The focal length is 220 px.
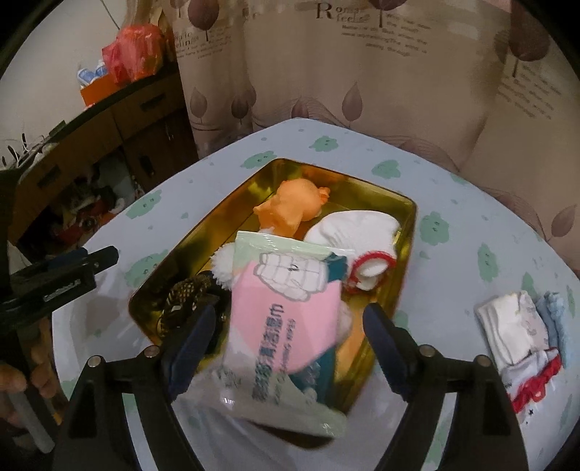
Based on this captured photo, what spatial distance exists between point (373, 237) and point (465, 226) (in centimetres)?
19.2

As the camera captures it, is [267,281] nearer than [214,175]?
Yes

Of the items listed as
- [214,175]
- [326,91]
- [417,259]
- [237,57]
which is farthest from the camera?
[237,57]

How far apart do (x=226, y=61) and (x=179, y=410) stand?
71.1cm

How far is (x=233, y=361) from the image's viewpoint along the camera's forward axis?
0.10m

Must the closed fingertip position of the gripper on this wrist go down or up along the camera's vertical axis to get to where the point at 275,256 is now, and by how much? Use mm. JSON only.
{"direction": "up", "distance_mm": 29}

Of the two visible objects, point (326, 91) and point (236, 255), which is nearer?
point (236, 255)

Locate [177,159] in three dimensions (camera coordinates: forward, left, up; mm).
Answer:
(742, 433, 333)

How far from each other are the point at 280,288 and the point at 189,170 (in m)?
0.31

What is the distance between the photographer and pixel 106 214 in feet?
2.30

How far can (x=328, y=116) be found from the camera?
1.458ft

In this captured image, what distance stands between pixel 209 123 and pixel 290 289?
0.62 meters

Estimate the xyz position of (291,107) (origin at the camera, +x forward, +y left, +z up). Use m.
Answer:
(0.491, -0.008, 0.353)

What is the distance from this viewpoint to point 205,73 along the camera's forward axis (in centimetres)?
42.3

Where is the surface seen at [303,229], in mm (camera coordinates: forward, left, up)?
(239, -15, 18)

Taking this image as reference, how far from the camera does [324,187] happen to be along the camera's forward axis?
0.25 m

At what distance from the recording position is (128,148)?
22.12 inches

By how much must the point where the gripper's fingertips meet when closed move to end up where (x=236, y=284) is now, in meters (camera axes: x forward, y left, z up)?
(0.004, 0.034, 0.012)

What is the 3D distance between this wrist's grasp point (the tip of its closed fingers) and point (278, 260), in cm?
3.4

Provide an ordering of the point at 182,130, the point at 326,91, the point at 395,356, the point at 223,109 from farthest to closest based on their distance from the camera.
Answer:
1. the point at 182,130
2. the point at 223,109
3. the point at 326,91
4. the point at 395,356

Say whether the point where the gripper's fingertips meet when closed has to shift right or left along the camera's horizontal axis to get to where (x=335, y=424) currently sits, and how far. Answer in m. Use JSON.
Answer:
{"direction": "right", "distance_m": 0.023}

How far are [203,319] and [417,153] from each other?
446 millimetres

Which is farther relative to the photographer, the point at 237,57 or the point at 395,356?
the point at 237,57

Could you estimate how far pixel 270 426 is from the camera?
0.301ft

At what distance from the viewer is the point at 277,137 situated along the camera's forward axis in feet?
1.32

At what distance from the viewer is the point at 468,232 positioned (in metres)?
0.24

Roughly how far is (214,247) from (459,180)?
410 mm
